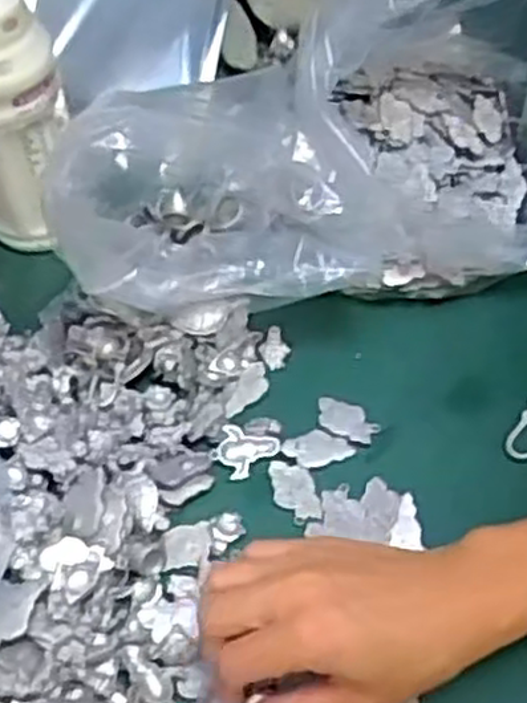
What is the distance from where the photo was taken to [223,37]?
26.55 inches

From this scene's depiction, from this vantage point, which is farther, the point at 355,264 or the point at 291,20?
the point at 291,20

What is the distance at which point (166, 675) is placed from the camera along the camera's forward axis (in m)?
0.418

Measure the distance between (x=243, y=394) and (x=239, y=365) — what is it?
20mm

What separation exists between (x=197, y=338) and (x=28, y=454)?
12.8 cm

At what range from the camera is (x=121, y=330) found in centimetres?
53.6

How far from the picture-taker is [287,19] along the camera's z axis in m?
0.705

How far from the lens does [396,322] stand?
55.1cm

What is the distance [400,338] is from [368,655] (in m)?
0.230

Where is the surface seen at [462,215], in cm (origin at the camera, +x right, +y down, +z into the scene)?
(12.4, -8.4, 55.9)

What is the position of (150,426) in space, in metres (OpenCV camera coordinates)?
(-0.059, 0.040, 0.492)

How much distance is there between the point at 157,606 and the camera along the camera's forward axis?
0.440 meters

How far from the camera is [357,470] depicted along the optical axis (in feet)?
1.603

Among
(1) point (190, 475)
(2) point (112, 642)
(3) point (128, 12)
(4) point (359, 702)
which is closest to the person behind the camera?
(4) point (359, 702)

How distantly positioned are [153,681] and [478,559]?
157mm

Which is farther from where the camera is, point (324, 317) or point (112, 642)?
point (324, 317)

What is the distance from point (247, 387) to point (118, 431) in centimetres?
7.7

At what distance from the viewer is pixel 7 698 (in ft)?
1.317

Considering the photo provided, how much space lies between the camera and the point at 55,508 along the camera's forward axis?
0.451 metres

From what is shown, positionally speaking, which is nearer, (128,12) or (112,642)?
(112,642)

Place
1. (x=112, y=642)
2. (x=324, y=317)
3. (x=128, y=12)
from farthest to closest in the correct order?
(x=128, y=12)
(x=324, y=317)
(x=112, y=642)

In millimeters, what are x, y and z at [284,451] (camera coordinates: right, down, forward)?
(12, 54, 495)

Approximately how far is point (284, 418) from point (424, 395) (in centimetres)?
8.1
